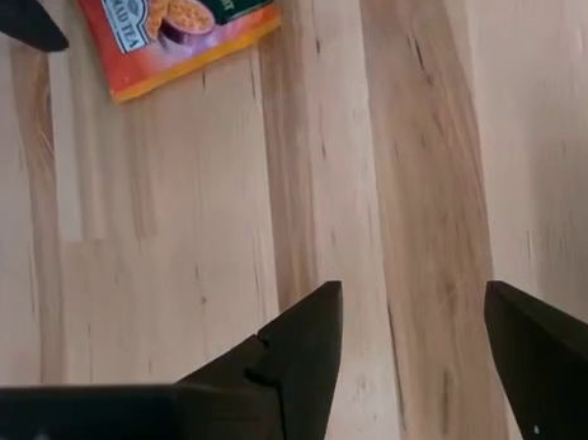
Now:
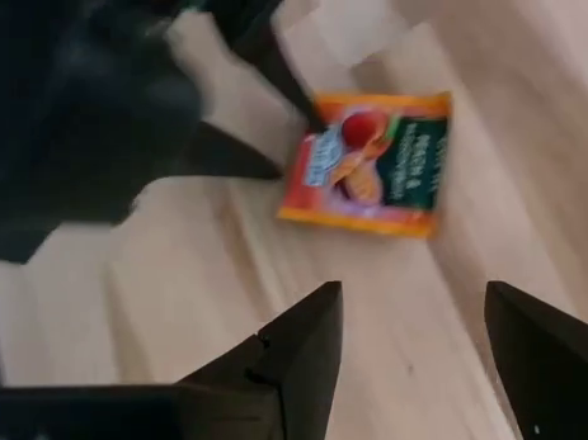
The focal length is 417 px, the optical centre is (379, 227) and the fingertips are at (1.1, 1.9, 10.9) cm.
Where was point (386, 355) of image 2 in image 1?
[181, 280]
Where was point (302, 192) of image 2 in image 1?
[130, 61]
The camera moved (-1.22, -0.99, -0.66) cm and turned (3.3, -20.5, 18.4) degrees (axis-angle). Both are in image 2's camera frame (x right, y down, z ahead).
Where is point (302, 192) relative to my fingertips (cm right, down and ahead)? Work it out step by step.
Match in image 1: (130, 61)
Lens distortion: too large to triangulate
Depth by eye ~ 20.7 cm
Right of the camera = (x - centre x) * depth / focal length = (302 - 379) * 20.7 / 417 = -3.8 cm
Down from the camera = (y - centre y) * depth / focal length = (192 - 227) * 20.7 / 417 = -1.7 cm
From the fingertips = (right, down, depth) - fingertips = (-3.8, -1.7, 20.7) - (1.1, 1.9, 10.9) = (-4.9, -3.6, 9.8) cm
Between the fingers? no
